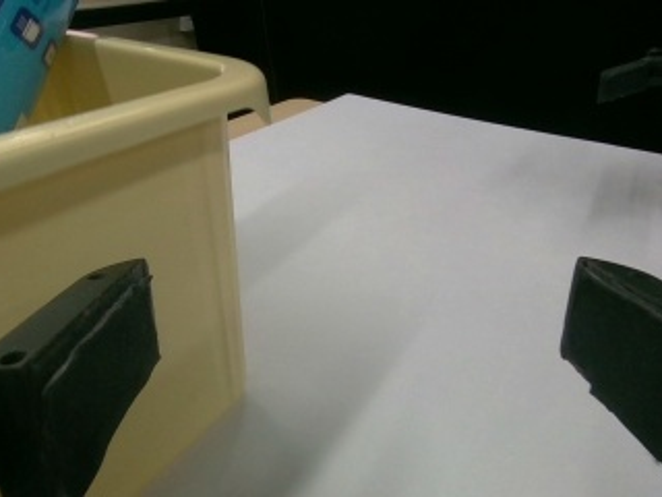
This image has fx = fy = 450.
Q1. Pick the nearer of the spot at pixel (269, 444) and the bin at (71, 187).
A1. the bin at (71, 187)

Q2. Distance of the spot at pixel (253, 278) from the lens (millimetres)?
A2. about 301 millimetres

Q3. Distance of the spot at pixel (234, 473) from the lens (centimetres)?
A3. about 19.0 centimetres

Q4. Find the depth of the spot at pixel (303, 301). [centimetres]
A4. about 28.2 centimetres

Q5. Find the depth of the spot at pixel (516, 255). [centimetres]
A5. about 33.1 centimetres

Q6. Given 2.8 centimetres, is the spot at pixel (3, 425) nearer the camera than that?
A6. nope

